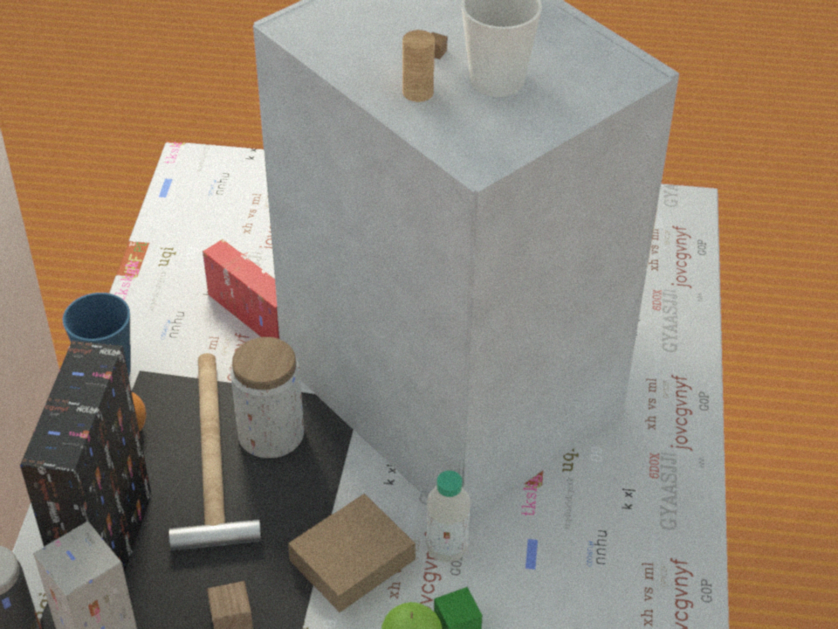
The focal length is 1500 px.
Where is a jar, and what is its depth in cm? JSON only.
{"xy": [267, 397], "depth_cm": 185.9}
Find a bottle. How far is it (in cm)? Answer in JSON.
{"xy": [448, 518], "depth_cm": 177.8}
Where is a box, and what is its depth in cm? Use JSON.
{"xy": [242, 288], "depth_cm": 206.5}
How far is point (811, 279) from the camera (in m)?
3.416
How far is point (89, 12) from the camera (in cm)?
411.8
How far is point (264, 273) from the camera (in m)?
2.065
